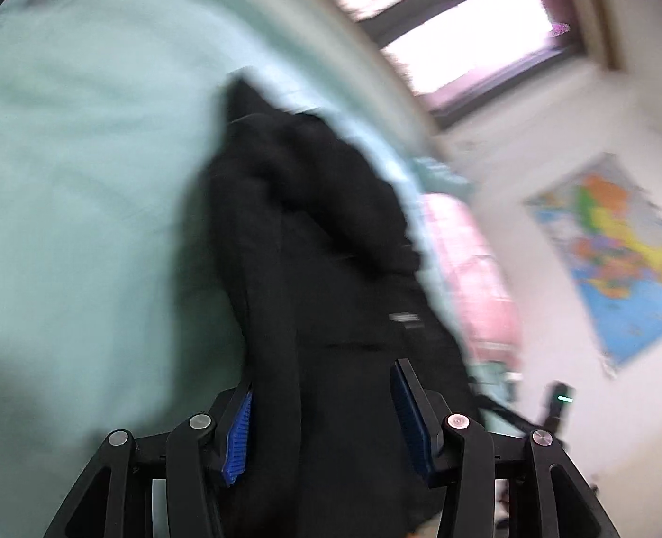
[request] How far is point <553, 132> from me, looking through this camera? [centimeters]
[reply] About 96.1cm.
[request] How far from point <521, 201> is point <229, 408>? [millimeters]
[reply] About 1414mm.
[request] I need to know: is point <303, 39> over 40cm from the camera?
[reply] Yes.
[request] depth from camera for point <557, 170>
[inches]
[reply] About 38.8in.
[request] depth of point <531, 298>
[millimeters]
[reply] About 1013mm.
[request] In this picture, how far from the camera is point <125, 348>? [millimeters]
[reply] About 118mm.
